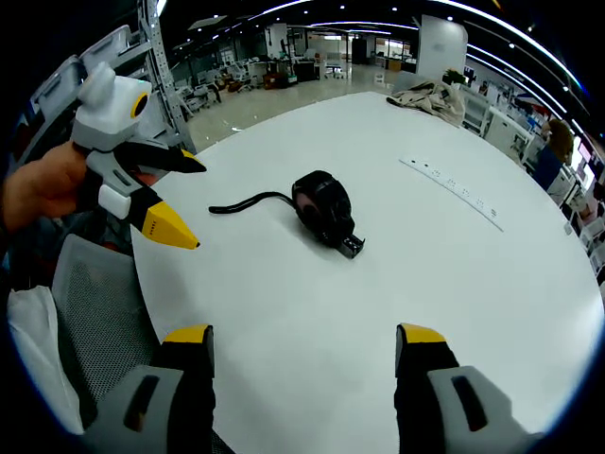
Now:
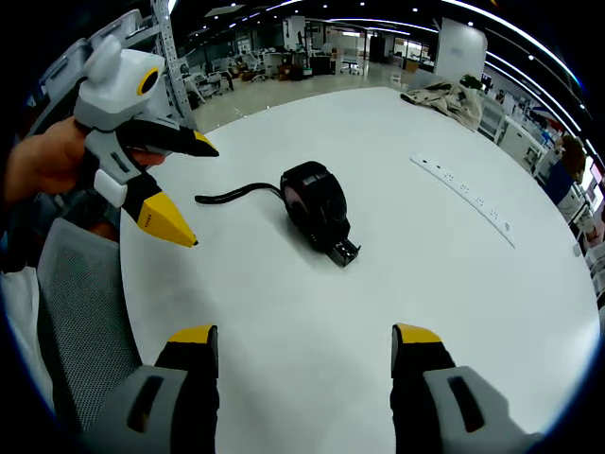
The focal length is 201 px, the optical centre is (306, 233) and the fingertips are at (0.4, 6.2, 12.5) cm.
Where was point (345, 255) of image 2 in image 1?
[353, 248]
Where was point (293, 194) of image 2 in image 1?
[305, 199]
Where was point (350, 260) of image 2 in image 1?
[357, 252]
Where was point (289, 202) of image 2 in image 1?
[301, 207]
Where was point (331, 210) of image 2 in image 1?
[339, 210]
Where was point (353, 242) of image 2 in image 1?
[358, 237]
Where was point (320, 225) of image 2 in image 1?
[331, 224]
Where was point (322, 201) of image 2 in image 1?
[332, 204]
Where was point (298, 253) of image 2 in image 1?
[310, 250]
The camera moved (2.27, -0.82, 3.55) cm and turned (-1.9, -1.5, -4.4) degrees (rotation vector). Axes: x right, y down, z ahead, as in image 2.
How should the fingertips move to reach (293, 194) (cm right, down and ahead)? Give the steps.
In image 1: (305, 199)
Lens distortion: small
Without the rotation = (305, 199) rotated by (1.9, 1.5, 4.4) degrees = (313, 192)
Disparity in x = 313 − 293 = 20 px
Pixels from centre = 313 − 306 = 7 px
Depth = (focal length × move right − pixels from centre × move ahead) / disparity = (201 × 2.27 − 7 × 3.55) / 20 = (456.27 − 24.85) / 20 = 431.42 / 20 = 21.6 cm
Right of the camera = (x − centre x) × depth / focal length = (293 − 306) × 21.6 / 201 = -1.4 cm
Down from the camera = (y − centre y) × depth / focal length = (194 − 233) × 21.6 / 201 = -4.2 cm
From the fingertips = (right, down, depth) − fingertips = (-1.4, -4.2, 21.6) − (0.4, 6.2, 12.5) = (-1.8, -10.4, 9.1) cm
If I closed now, would that point be between the fingertips? no
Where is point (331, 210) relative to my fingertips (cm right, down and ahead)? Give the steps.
In image 1: (339, 210)
Lens distortion: small
Without the rotation = (339, 210) rotated by (1.9, 1.5, 4.4) degrees = (347, 206)
Disparity in x = 347 − 331 = 16 px
Pixels from centre = 347 − 306 = 41 px
Depth = (focal length × move right − pixels from centre × move ahead) / disparity = (201 × 2.27 − 41 × 3.55) / 16 = (456.27 − 145.55) / 16 = 310.72 / 16 = 19.4 cm
Right of the camera = (x − centre x) × depth / focal length = (331 − 306) × 19.4 / 201 = 2.4 cm
Down from the camera = (y − centre y) × depth / focal length = (210 − 233) × 19.4 / 201 = -2.2 cm
From the fingertips = (right, down, depth) − fingertips = (2.4, -2.2, 19.4) − (0.4, 6.2, 12.5) = (2.0, -8.4, 6.9) cm
If I closed now, would that point be between the fingertips? no
